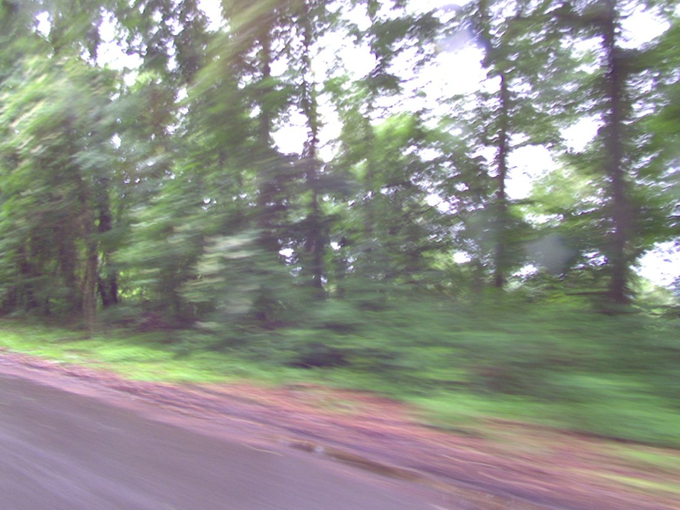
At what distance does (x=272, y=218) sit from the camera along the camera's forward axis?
1195 centimetres

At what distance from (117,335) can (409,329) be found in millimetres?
8223

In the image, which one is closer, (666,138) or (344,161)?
(344,161)

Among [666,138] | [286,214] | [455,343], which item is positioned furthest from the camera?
[666,138]

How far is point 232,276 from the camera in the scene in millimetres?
9467

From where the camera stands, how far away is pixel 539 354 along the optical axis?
259 inches

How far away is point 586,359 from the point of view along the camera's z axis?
21.5ft

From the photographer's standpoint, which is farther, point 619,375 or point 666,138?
point 666,138

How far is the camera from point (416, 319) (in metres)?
8.02

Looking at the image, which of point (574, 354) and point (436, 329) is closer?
point (574, 354)

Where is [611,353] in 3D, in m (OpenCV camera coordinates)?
(3.47, 1.25, 7.16)

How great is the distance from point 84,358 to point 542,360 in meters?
8.94

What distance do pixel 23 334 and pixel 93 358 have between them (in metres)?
6.40

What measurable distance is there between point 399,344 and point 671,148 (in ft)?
49.9

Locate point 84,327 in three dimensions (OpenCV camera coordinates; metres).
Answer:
(-8.07, 2.22, 15.89)

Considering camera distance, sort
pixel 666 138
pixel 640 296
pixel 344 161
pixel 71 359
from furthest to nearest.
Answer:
pixel 666 138 > pixel 344 161 > pixel 640 296 > pixel 71 359

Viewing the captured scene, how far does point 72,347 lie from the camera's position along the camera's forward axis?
41.4 ft

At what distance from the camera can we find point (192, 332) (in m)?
12.5

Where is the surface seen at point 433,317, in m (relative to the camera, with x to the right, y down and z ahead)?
(1.39, 0.93, 8.17)

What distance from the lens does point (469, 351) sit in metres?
8.11

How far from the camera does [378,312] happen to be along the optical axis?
30.7ft

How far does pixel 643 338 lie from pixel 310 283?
565 cm

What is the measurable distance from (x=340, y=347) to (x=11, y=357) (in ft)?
23.4
